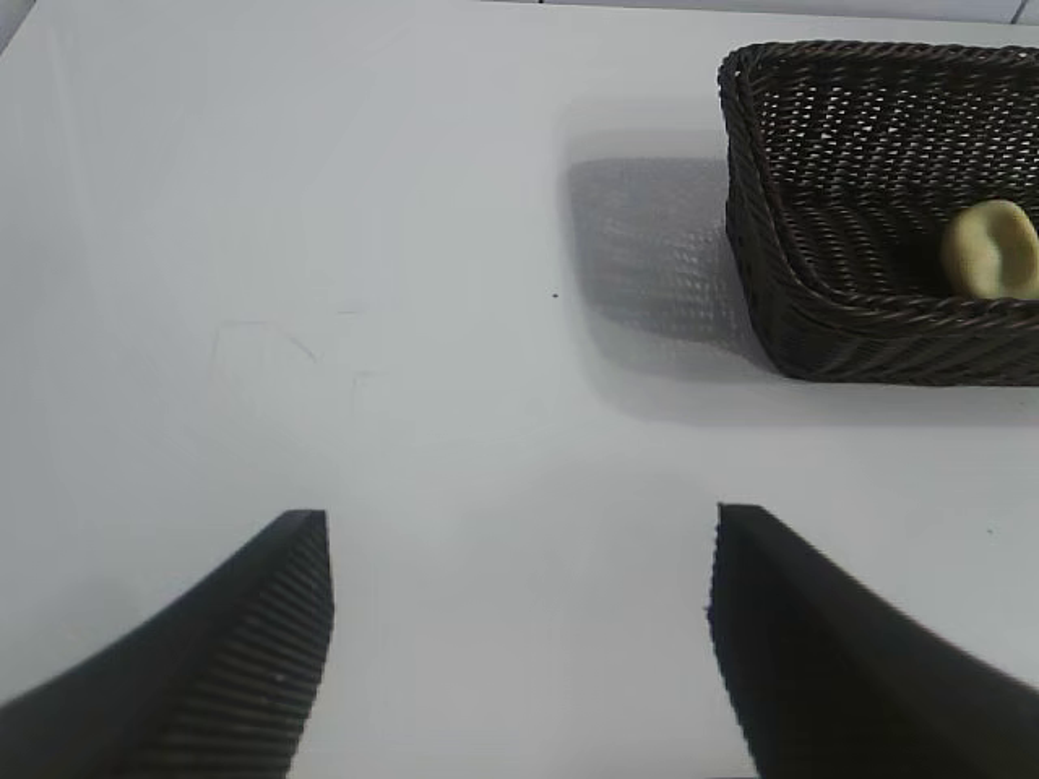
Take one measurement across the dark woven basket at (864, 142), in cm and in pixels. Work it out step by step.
True size: about 18.5 cm
Edge pixels: (879, 44), (879, 380)
Size in the image = 380 - 44 = 336 px
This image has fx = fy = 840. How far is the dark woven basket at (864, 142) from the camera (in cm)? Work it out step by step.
Distance = focal length * true size / size in the image = 840 * 18.5 / 336 = 46.2 cm
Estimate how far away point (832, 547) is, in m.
0.389
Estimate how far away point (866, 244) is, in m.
0.499
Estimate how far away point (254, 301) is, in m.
0.455
